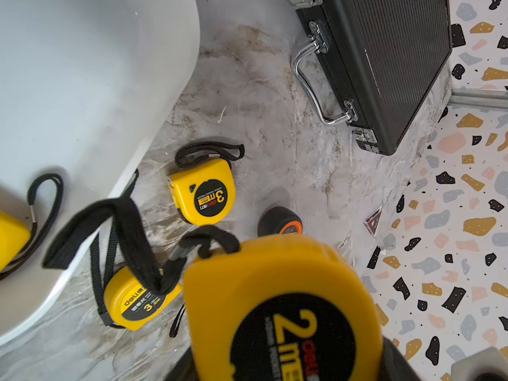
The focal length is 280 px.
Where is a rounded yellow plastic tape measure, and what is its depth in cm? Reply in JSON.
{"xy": [284, 325], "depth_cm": 7.0}
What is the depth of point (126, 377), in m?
0.293
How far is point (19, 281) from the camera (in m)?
0.183
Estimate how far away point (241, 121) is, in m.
0.295
